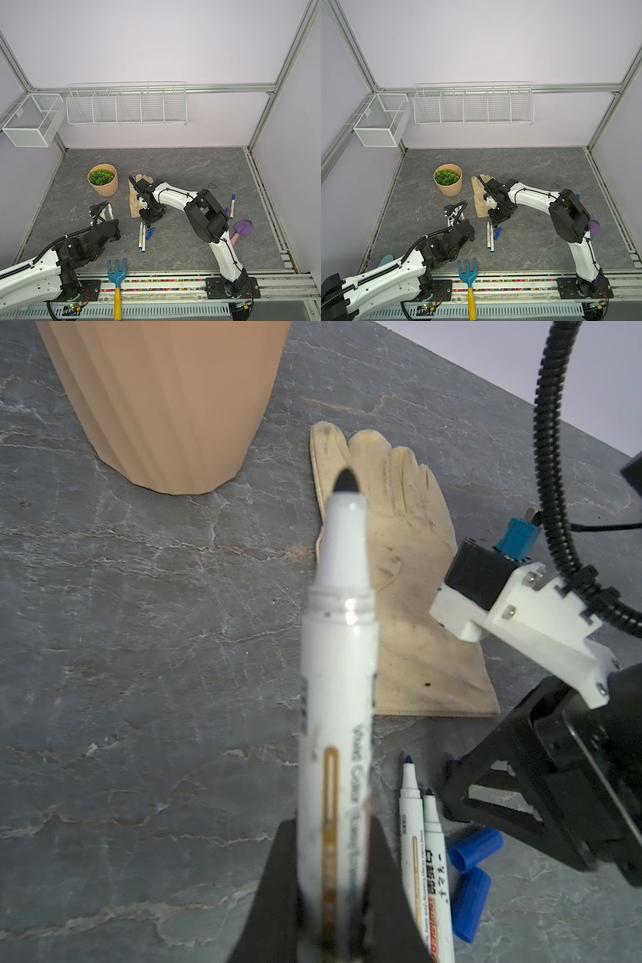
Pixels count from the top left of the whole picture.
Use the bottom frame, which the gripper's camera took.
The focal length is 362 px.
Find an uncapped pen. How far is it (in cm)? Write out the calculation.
Location: (336, 677)
Opposite edges: (303, 714), (372, 717)
Span in the image = sqrt((372 - 303)**2 + (717 - 714)**2) = 69 px
Real span ~ 1.1 cm
Distance = focal length * real span / span in the image = 362 * 1.1 / 69 = 5.8 cm
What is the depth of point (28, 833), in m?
0.16
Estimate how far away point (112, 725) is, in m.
0.19
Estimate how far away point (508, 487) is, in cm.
40.7
